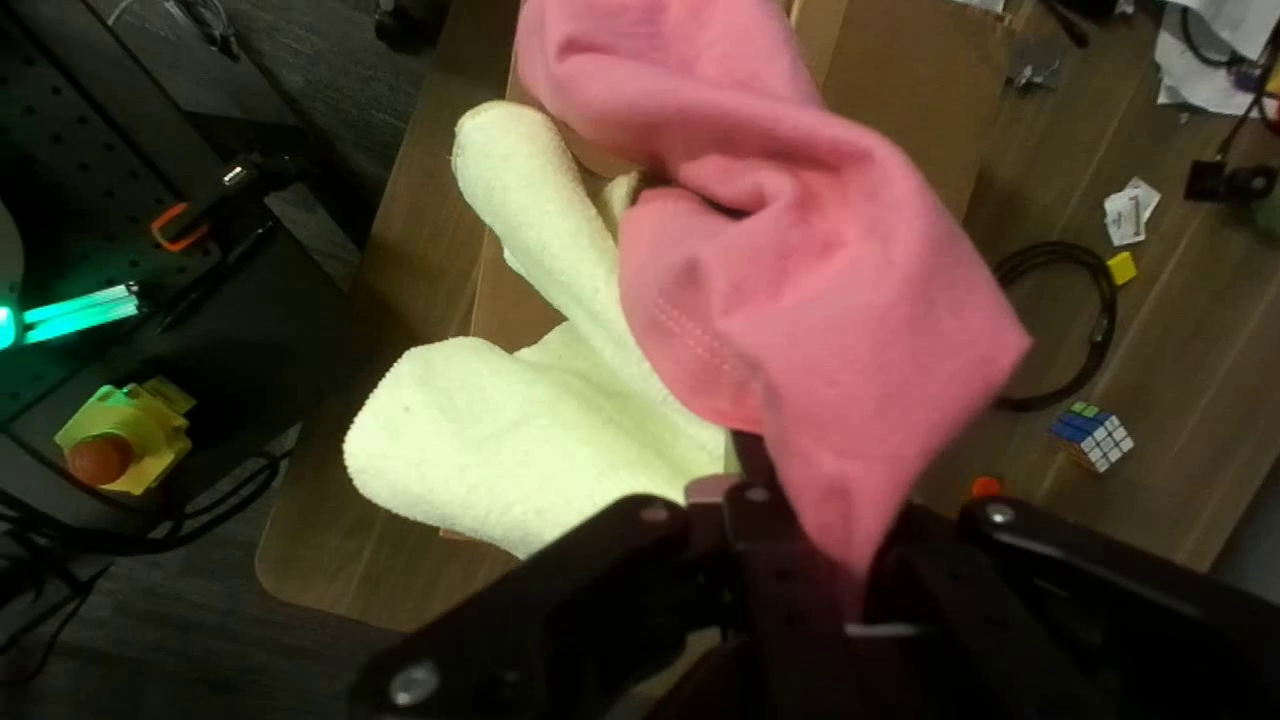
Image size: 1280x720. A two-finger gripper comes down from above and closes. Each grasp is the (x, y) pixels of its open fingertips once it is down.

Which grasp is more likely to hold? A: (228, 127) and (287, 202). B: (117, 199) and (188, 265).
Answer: A

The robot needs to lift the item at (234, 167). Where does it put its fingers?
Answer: [[195, 182], [234, 226]]

